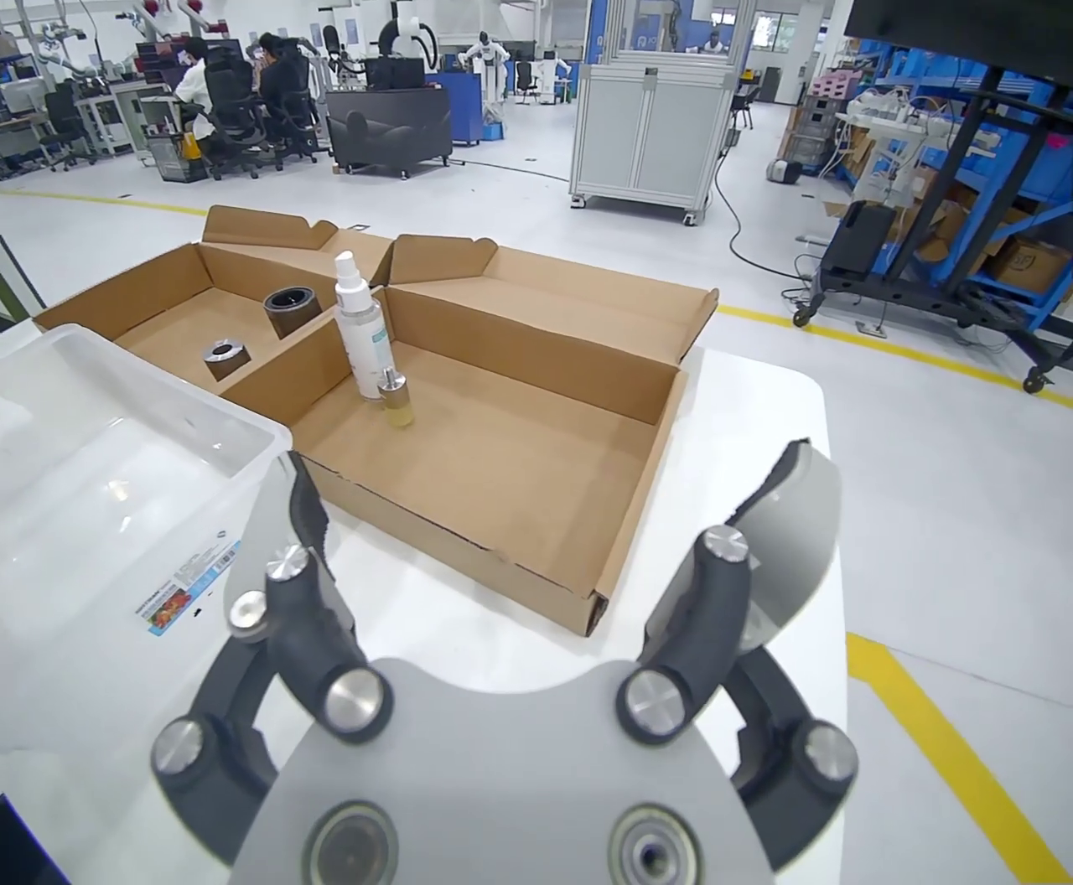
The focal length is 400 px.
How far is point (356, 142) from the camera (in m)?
3.28
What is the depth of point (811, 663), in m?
0.24
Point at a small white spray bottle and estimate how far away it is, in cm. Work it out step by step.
Position in the image: (359, 314)
Endpoints: (341, 332), (383, 319)
Apparent size = sqrt((383 - 341)^2 + (332 - 319)^2) = 44 px
Physical size: about 3.8 cm
Depth = focal length * physical size / apparent size = 400 * 3.8 / 44 = 34.5 cm
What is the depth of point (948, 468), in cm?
112.0
